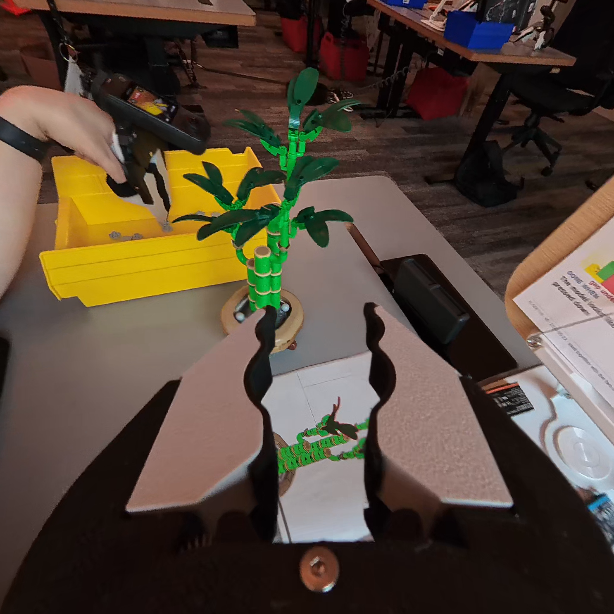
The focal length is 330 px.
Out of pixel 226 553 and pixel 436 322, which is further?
pixel 436 322

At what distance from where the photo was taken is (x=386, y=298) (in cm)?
51.7

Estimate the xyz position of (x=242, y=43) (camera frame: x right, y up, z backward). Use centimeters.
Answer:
(-68.0, 287.0, -402.5)

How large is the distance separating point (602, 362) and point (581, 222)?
12.5cm

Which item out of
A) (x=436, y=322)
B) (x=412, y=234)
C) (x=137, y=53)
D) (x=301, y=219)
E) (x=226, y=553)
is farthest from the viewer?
(x=137, y=53)

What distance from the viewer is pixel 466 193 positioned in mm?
2237

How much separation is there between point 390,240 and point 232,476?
602mm

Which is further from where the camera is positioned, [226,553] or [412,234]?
[412,234]

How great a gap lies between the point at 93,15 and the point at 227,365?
1.668 meters

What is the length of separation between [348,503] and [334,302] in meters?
0.277

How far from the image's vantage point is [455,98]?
301.6cm

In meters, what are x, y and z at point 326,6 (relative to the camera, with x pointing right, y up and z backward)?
(0.222, 2.906, -3.554)

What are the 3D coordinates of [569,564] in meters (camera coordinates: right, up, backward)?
(0.043, -0.042, -0.048)

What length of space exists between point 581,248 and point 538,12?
475.6 cm

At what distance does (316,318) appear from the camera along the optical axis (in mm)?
478

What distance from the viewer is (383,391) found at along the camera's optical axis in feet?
0.324

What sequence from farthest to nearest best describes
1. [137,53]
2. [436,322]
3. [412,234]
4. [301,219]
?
[137,53]
[412,234]
[436,322]
[301,219]

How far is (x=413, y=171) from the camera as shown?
2421 mm

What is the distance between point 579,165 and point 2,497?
12.524 ft

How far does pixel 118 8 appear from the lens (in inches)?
48.79

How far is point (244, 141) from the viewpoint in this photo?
2454mm

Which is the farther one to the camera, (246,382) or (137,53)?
(137,53)

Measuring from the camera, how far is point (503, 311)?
0.517 m
